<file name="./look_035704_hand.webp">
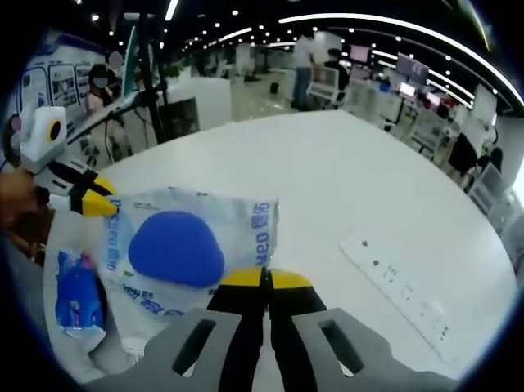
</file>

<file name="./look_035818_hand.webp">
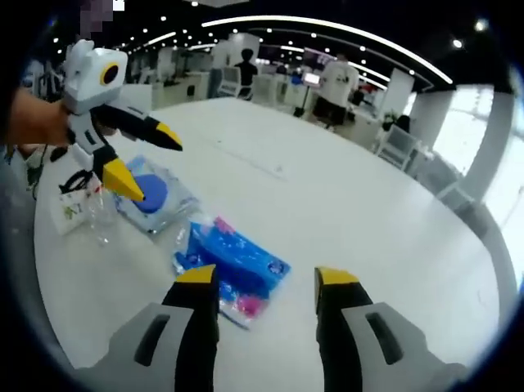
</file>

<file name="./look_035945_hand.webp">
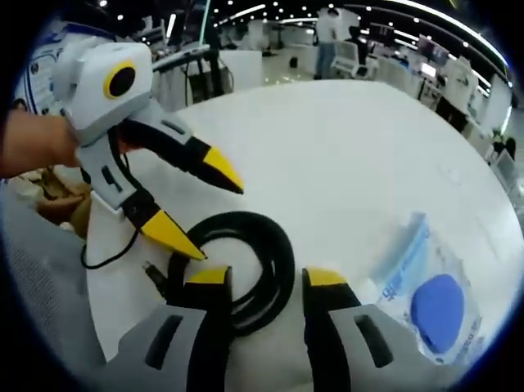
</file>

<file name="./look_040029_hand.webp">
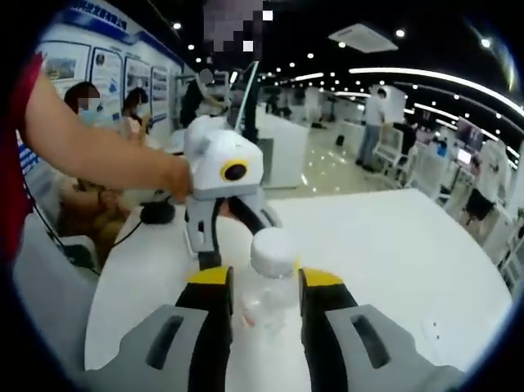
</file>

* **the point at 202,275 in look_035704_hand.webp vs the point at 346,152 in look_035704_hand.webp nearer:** The point at 202,275 in look_035704_hand.webp.
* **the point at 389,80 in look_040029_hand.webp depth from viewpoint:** 3130 mm.
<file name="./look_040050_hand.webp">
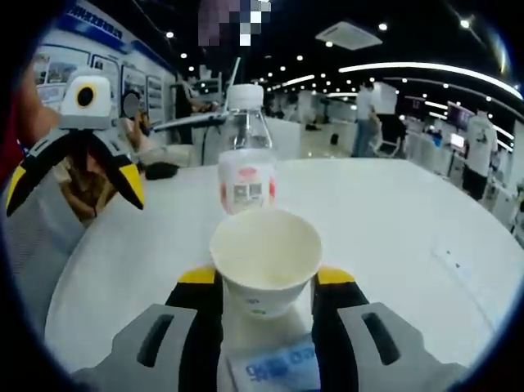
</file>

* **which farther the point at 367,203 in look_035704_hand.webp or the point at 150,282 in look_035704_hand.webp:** The point at 367,203 in look_035704_hand.webp.
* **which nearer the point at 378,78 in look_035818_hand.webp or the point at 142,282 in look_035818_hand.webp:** The point at 142,282 in look_035818_hand.webp.
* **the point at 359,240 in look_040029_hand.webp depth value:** 349 mm.
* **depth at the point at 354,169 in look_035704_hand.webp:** 345 mm.
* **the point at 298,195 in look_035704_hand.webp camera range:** 278 mm.
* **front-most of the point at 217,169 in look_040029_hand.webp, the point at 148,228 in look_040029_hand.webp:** The point at 217,169 in look_040029_hand.webp.
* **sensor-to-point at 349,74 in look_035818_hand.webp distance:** 1805 mm.
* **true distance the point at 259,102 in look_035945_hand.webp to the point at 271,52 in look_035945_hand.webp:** 5326 mm.
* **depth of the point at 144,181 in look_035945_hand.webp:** 200 mm.
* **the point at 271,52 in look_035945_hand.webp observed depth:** 3895 mm.
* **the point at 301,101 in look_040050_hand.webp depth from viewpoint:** 4849 mm.
